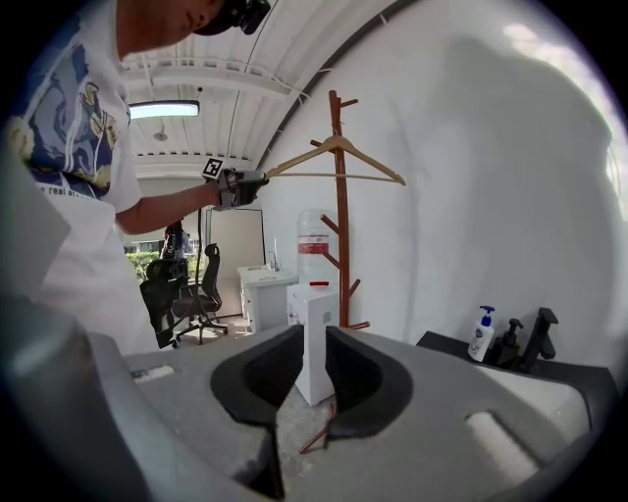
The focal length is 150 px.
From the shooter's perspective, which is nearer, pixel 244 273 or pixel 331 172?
pixel 331 172

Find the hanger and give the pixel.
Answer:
(340, 146)

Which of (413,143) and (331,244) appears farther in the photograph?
(331,244)

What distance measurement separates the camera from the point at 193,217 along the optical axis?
240.1 cm

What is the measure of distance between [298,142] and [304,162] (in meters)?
0.336

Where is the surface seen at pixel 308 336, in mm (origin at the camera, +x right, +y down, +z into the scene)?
(-34, 456, 721)

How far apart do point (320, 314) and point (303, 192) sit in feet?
3.352

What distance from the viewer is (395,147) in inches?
21.86

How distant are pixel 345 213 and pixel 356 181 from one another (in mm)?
448

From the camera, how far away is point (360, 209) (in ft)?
2.517

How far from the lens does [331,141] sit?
16.31 inches

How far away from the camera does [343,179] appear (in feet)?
1.456

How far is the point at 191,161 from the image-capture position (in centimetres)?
213.0

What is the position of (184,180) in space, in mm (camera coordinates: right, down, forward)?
(-2646, -1420, 2292)

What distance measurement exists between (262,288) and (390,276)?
107.9 centimetres

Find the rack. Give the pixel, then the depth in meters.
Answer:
(341, 236), 0.451 meters

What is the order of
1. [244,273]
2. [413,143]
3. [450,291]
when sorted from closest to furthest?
[450,291] → [413,143] → [244,273]

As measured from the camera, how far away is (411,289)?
1.802 ft

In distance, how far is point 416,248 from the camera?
0.531 m
